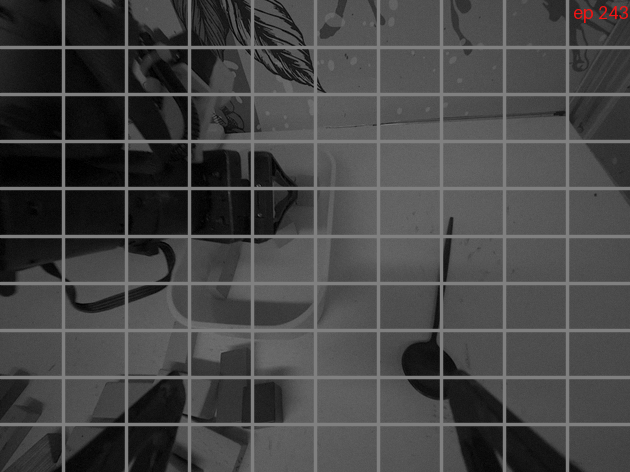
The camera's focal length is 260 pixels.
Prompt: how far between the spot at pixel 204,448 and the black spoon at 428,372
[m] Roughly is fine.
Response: 0.20 m

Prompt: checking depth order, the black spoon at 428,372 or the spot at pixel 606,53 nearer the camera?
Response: The black spoon at 428,372

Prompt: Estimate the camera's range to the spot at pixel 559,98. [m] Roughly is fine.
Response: 0.44 m

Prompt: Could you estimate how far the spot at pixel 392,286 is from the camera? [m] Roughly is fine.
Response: 0.30 m

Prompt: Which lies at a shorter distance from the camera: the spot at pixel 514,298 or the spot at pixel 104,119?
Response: The spot at pixel 104,119

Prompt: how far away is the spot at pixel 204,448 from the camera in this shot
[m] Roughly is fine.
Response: 0.23 m

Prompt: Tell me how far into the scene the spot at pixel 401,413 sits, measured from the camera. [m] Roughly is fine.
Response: 0.24 m

